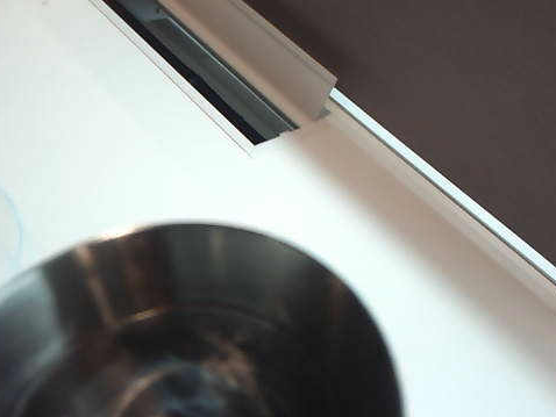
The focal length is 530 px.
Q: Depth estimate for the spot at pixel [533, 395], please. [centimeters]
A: 40.6
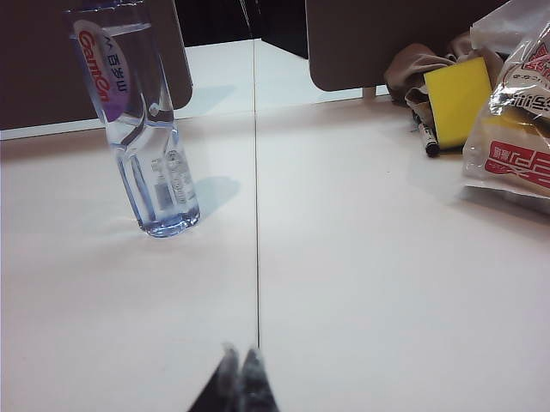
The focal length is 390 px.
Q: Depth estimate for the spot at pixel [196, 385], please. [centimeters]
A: 24.4
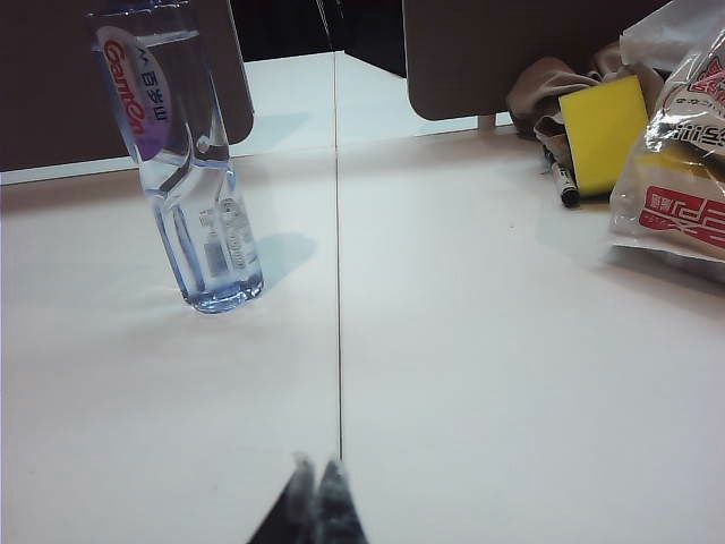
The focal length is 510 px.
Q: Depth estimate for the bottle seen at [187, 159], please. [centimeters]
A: 32.2
